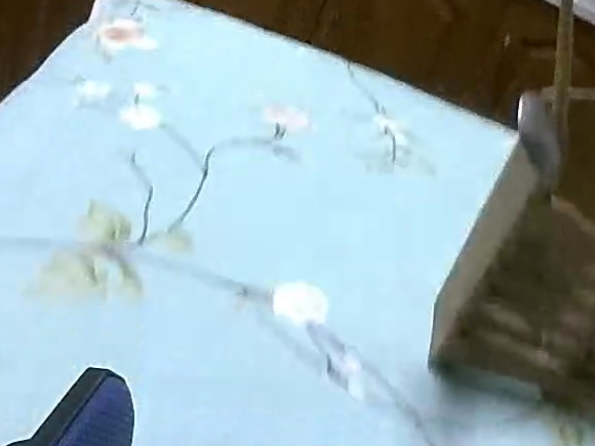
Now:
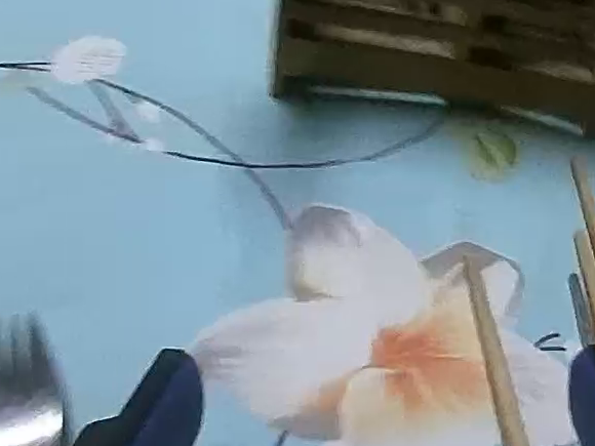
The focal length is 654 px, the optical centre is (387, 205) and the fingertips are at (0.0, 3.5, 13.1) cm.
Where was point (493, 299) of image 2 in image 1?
out of view
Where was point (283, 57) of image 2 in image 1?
[449, 347]
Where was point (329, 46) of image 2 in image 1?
[480, 344]
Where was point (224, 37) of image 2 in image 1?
[397, 308]
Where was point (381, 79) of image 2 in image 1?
[504, 368]
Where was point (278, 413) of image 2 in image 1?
out of view
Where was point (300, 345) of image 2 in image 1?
out of view
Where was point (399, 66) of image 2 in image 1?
[521, 365]
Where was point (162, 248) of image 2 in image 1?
out of view
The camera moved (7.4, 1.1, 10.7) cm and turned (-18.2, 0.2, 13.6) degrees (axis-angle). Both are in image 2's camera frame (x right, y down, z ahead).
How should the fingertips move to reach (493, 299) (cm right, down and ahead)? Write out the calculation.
Same point in image 1: out of view, so can't triangulate
Estimated depth: about 21.2 cm
Right of the camera = (x - centre x) * depth / focal length = (493 - 387) * 21.2 / 654 = 3.4 cm
Down from the camera = (y - centre y) * depth / focal length = (299 - 205) * 21.2 / 654 = 3.0 cm
Offset = (right, down, depth) - fingertips = (3.4, 3.0, 21.2) - (0.0, 3.5, 13.1) = (3.4, -0.5, 8.1) cm
Between the fingers? no
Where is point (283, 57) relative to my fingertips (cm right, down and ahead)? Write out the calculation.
Same point in image 1: (449, 347)
Lens distortion: small
Corrected for the turn = (449, 347) rotated by (18.2, -0.2, -13.6) degrees = (453, 121)
Disparity in x = 453 - 283 = 170 px
Pixels from centre = 453 - 387 = 66 px
Depth = (focal length * move right - pixels from centre * move ahead) / disparity = (654 * 7.4 - 66 * 10.7) / 170 = (4839.6 - 706.2) / 170 = 4133.4 / 170 = 24.3 cm
Right of the camera: about -4.0 cm
Down from the camera: about -5.6 cm
Offset = (right, down, depth) - fingertips = (-4.0, -5.6, 24.3) - (0.0, 3.5, 13.1) = (-4.0, -9.1, 11.2) cm
Between the fingers? no
